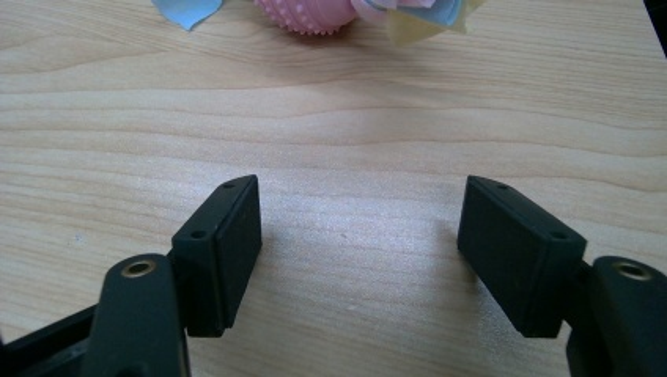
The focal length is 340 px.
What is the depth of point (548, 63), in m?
0.14
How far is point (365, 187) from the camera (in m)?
0.12
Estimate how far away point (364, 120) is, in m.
0.13
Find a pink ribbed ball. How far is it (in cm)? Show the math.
Location: (307, 16)
Endpoints: (269, 17), (354, 17)
Span in pixels = 354 - 269 = 85 px
True span ~ 3.5 cm
Depth = focal length * true span / span in pixels = 340 * 3.5 / 85 = 14.0 cm
